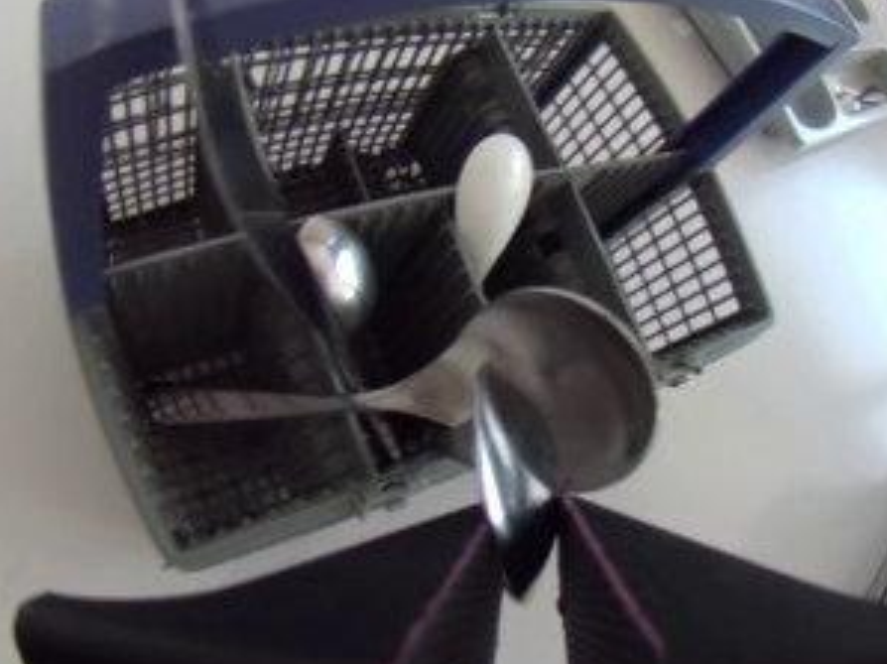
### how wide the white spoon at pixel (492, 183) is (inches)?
Roughly 0.8 in.

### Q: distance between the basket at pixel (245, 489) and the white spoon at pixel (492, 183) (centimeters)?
approx 15.2 cm

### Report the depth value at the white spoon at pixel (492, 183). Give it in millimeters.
Close to 192 mm.

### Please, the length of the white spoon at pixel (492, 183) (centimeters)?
3.7 cm or so.

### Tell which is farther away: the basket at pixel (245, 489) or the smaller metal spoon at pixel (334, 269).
The basket is deeper.

